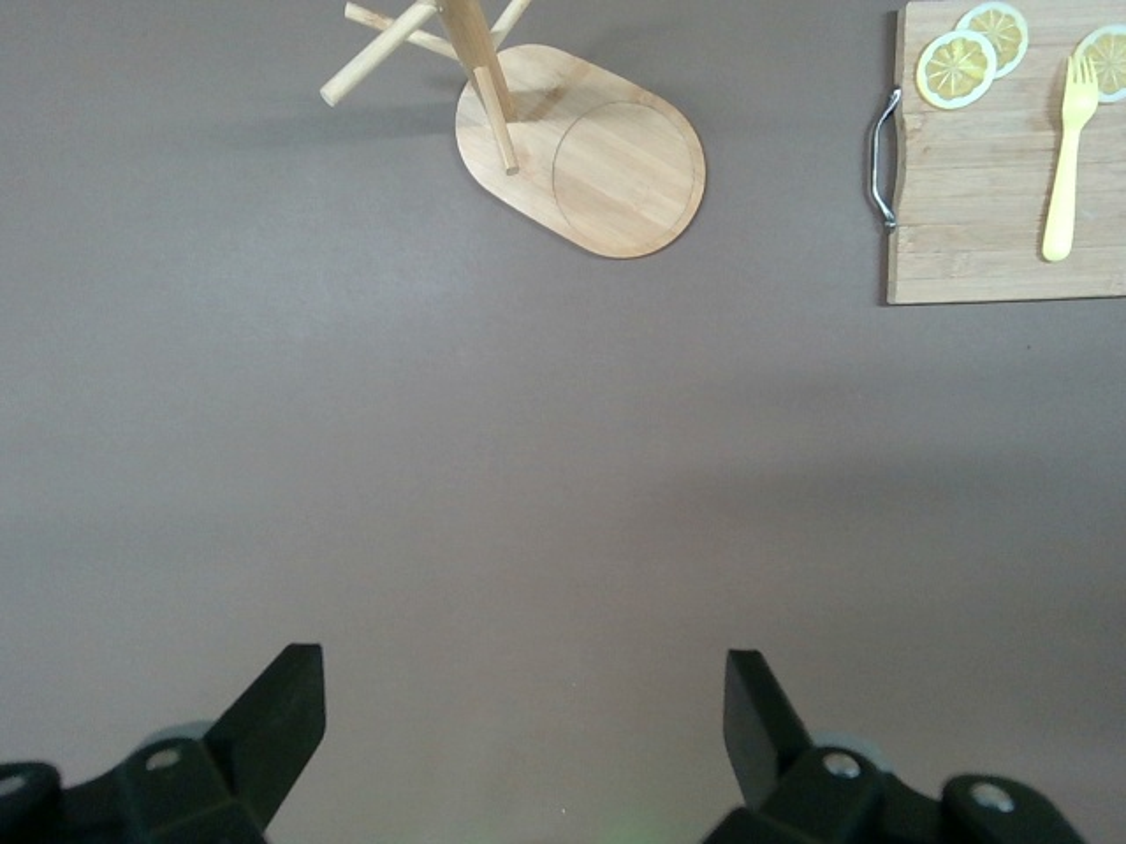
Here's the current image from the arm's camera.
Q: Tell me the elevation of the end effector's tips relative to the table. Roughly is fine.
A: 0.46m.
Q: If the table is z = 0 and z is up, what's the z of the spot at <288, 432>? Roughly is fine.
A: 0.00m.
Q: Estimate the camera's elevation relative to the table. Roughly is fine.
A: 0.61m.
